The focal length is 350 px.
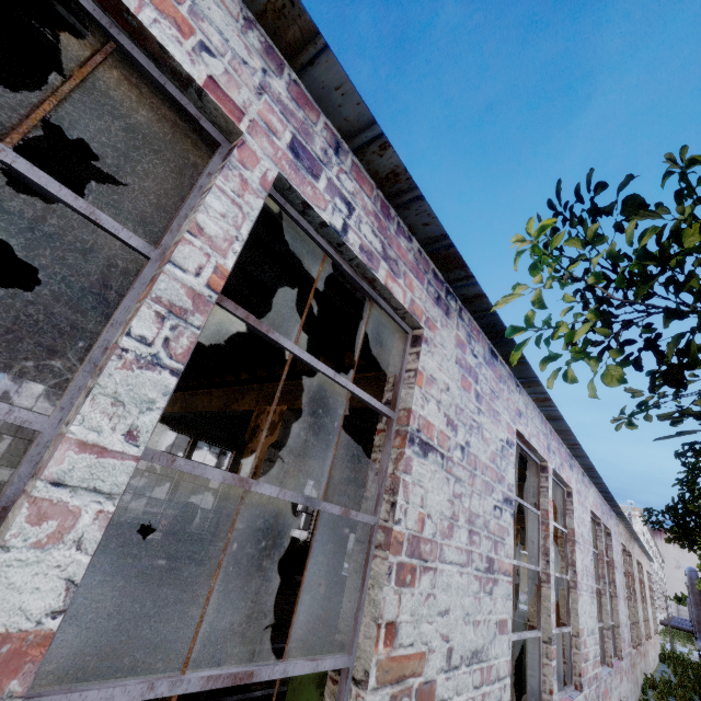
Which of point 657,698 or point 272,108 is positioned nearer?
point 272,108

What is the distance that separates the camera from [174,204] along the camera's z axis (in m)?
2.87

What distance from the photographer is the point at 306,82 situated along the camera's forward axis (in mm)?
2211

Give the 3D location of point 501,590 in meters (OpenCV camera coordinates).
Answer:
(1.57, 2.51, 3.65)

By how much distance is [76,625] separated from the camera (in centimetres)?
309

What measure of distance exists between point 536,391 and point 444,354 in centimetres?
277

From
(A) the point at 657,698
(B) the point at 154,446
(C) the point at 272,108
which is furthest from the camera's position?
(B) the point at 154,446

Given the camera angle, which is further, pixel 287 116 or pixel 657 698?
pixel 657 698

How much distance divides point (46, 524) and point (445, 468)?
2.69m

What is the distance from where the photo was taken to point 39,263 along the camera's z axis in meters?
4.58

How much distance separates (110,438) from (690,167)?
3.11 meters

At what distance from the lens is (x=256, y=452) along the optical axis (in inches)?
211

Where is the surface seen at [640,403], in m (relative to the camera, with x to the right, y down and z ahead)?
(2.31, 0.42, 2.79)

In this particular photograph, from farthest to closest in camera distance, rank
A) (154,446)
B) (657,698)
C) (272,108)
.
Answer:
(154,446), (657,698), (272,108)

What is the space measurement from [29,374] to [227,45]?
12359 millimetres

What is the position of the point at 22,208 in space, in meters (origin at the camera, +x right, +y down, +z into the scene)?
(-3.19, -1.38, 3.41)

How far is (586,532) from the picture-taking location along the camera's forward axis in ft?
25.0

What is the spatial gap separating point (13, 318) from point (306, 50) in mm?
7751

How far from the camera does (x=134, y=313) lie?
4.47 ft

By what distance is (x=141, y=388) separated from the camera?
4.29ft

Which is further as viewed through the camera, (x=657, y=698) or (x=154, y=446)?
(x=154, y=446)

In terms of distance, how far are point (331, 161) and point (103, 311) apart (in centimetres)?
495

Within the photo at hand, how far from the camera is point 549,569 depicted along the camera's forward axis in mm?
5152
